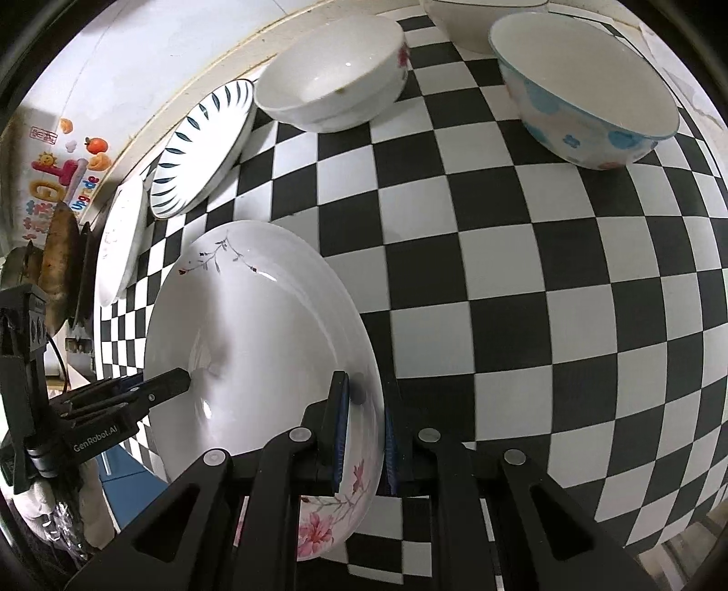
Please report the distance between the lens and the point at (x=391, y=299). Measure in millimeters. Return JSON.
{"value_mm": 153}

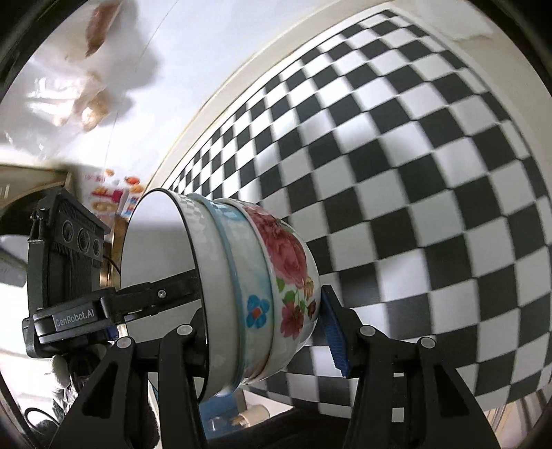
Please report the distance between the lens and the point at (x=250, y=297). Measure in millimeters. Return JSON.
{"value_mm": 76}

